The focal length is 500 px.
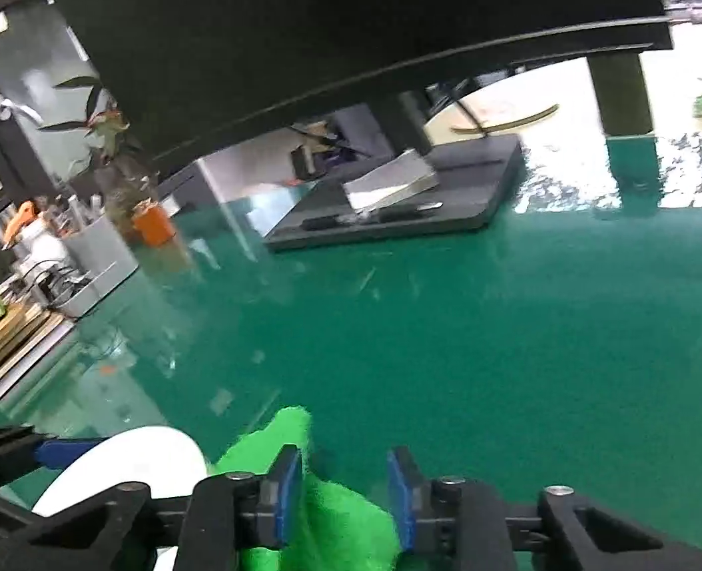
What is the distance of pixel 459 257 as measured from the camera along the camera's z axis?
33.2 centimetres

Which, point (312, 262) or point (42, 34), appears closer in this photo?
point (312, 262)

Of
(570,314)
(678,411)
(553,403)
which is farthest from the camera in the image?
(570,314)

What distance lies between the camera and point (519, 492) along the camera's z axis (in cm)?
17.0

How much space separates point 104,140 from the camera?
2.311 ft

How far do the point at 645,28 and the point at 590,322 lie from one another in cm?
18.8

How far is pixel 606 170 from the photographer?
358mm

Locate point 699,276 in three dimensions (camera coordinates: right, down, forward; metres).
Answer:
(0.188, -0.010, 0.221)

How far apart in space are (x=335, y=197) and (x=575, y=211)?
0.790 ft

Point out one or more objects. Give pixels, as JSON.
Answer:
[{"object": "bright green cloth", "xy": [330, 528]}]

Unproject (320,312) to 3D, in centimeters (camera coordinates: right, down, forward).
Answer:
(-2.2, 1.8, 34.5)

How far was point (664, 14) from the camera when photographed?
22.4cm

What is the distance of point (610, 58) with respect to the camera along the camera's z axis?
48.0 cm

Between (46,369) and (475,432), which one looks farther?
(46,369)

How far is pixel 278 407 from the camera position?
0.901 feet

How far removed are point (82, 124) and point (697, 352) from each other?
0.851m

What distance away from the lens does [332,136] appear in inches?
80.74

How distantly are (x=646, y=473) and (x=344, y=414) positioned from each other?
0.150 meters
